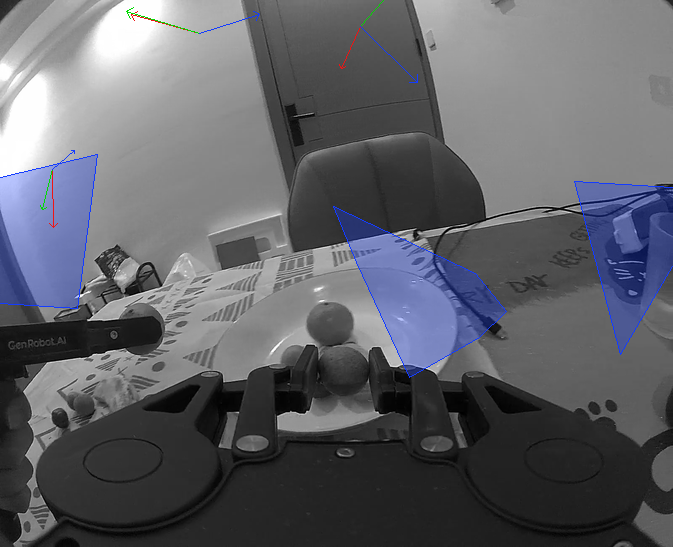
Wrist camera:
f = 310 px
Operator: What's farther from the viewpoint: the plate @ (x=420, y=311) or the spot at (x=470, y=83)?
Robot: the spot at (x=470, y=83)
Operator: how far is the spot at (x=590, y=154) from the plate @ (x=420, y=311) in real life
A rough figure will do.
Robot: 697 millimetres
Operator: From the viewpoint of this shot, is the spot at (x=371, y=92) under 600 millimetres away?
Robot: no
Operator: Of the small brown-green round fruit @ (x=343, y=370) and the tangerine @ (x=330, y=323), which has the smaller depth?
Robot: the small brown-green round fruit
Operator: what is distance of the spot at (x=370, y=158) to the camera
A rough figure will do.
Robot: 759 millimetres
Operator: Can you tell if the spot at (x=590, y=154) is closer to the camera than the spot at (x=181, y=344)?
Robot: no
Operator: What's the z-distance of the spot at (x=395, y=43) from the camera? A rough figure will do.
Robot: 1318 millimetres
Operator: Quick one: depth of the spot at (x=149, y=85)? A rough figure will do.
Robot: 1311 millimetres
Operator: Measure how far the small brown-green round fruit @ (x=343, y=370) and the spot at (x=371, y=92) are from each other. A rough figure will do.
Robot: 1669 millimetres
